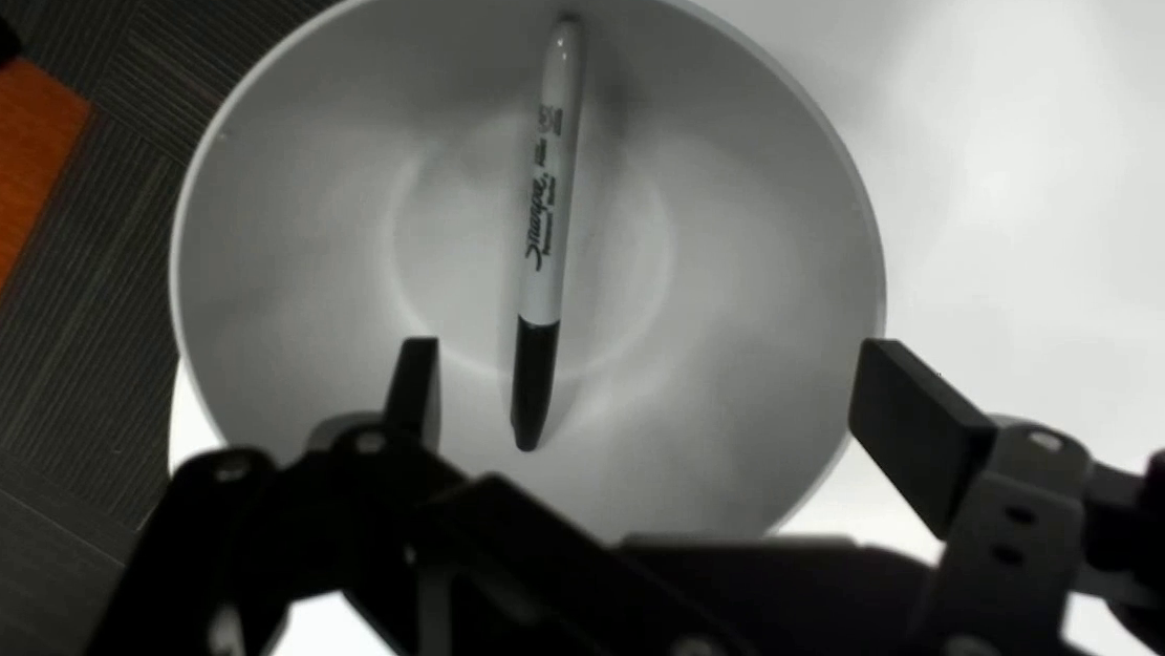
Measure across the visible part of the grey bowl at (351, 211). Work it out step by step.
Real span ≈ 16.1 cm
Opposite edges: (195, 159), (882, 321)
Span in pixels = √((882 - 195)² + (321 - 159)²) = 706 px
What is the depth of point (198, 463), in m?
0.107
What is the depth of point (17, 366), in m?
1.185
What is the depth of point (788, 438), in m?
0.205
